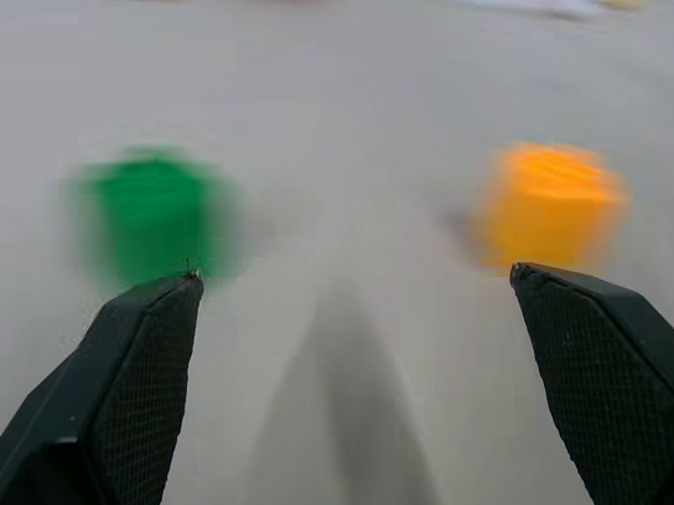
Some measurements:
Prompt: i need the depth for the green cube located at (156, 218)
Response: 14.9 centimeters

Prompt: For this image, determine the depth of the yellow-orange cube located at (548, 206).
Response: 17.6 centimeters

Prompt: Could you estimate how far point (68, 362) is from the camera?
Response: 6.4 centimeters

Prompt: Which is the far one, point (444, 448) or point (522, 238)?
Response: point (522, 238)

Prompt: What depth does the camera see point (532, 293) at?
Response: 9.7 centimeters

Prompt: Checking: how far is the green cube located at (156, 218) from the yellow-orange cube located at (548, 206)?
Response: 13.3 centimeters

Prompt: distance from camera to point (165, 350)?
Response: 7.5 centimeters

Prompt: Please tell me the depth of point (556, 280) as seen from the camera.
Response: 8.8 centimeters

